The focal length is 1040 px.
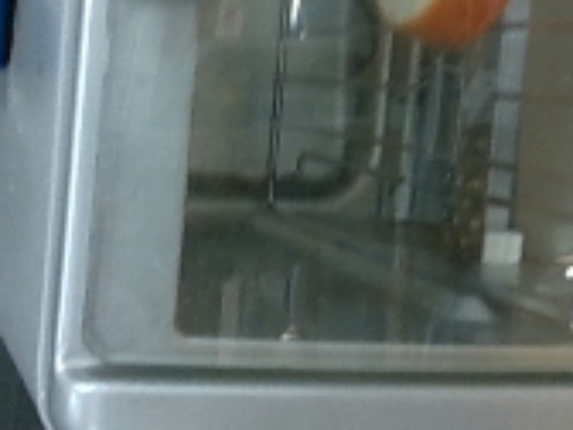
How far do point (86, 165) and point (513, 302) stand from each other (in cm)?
12.0

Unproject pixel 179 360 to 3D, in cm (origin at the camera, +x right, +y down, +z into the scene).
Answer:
(-2.2, 3.0, 22.3)

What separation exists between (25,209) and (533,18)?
0.447 ft

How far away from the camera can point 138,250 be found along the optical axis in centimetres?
22.0

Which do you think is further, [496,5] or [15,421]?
[15,421]

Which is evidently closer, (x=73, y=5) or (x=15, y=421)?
(x=73, y=5)

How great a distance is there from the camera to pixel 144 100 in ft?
0.70

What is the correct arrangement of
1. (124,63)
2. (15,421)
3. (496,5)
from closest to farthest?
(124,63), (496,5), (15,421)

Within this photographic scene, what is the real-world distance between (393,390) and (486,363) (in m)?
0.02

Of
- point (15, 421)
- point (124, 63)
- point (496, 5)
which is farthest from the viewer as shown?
point (15, 421)

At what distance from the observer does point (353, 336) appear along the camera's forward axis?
23.5cm

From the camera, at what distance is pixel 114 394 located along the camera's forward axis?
0.22 metres

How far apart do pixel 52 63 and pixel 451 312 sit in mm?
115

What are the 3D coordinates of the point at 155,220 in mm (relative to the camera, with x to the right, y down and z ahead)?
(-27, 1, 219)

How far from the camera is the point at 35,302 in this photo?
9.50 inches

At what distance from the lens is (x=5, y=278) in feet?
0.94

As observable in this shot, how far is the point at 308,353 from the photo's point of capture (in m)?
0.23

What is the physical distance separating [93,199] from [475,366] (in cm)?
9.1

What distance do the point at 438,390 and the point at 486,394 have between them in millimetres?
11

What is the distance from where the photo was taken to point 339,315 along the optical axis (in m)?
0.25

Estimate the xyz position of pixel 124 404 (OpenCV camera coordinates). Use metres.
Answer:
(-0.032, 0.038, 0.219)

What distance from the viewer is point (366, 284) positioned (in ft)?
0.97
